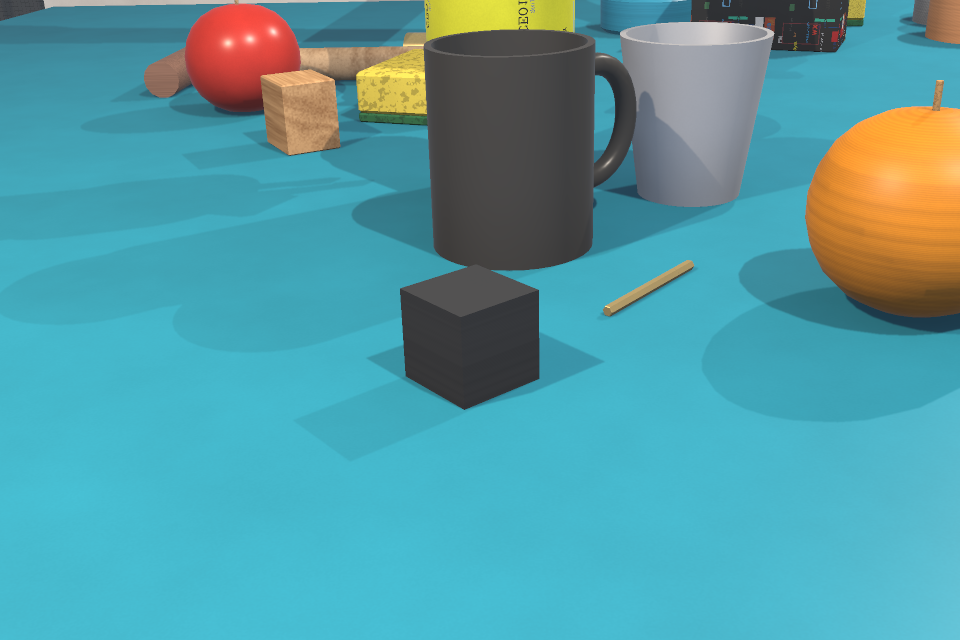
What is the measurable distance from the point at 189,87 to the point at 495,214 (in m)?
0.48

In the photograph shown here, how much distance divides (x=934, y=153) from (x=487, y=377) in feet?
0.54

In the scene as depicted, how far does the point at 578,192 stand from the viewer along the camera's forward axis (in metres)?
0.44

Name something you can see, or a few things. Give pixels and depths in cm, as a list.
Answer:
- cube [470,334]: 32.0 cm

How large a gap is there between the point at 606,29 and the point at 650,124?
542 millimetres

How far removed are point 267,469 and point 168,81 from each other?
55.9 cm

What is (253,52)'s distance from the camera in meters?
0.69

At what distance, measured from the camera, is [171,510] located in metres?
0.28

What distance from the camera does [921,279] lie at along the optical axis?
0.35m

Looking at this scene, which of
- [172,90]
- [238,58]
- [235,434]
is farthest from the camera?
[172,90]

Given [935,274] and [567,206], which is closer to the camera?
[935,274]

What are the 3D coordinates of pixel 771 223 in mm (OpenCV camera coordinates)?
(134, -44, 482)

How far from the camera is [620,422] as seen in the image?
318 millimetres

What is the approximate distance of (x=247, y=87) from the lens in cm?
69.8

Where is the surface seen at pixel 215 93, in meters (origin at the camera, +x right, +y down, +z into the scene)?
(-0.177, -0.152, 0.703)

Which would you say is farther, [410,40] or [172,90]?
[410,40]

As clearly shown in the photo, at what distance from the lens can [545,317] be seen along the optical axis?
392 mm

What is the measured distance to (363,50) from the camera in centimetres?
81.2
